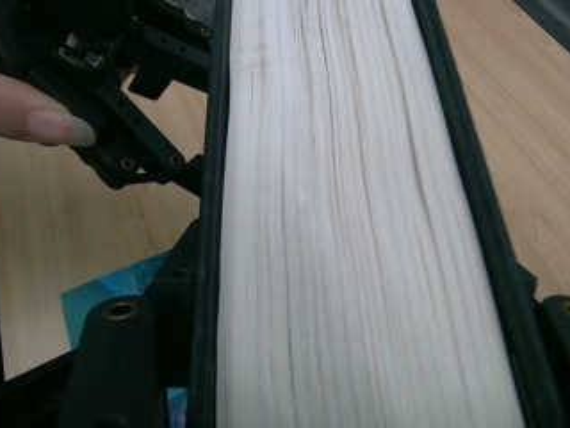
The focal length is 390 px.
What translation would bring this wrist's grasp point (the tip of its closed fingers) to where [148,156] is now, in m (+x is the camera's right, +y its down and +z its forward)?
(-0.073, -0.033, 0.066)

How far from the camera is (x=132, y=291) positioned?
25.7 cm

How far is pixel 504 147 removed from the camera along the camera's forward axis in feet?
1.179

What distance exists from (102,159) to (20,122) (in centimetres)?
3.2

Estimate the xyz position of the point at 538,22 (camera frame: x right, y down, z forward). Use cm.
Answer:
(90.6, -68.3, 134.8)

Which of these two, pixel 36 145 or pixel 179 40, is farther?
pixel 36 145

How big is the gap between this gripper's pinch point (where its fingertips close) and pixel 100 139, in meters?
0.111

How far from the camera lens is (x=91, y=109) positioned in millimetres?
163

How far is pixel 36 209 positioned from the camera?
1.076 feet

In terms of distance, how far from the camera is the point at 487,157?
0.354 meters

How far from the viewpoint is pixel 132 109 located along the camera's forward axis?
6.88 inches

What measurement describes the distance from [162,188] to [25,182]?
0.120 metres

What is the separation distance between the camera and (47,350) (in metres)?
0.276

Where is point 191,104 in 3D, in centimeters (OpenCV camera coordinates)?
(-9.2, -10.8, 38.3)

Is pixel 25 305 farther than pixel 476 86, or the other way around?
pixel 476 86

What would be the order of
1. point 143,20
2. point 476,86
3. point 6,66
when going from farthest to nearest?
point 476,86, point 143,20, point 6,66

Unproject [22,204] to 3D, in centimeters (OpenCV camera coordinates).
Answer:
(-22.2, -0.8, 33.0)

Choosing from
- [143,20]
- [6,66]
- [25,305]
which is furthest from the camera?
[25,305]

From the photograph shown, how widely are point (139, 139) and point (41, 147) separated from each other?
24.4 centimetres

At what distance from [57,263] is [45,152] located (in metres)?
0.113

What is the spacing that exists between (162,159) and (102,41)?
5.5 centimetres

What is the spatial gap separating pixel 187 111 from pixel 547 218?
341 millimetres

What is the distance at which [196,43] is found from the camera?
0.213 m

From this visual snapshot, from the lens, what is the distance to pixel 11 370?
270 mm

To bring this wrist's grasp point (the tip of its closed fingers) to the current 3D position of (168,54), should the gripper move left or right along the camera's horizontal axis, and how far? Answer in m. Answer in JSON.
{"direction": "left", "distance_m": 0.069}

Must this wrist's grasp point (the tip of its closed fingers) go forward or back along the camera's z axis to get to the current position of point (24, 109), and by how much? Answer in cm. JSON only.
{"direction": "forward", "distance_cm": 3.9}

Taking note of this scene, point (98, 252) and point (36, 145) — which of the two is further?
point (36, 145)
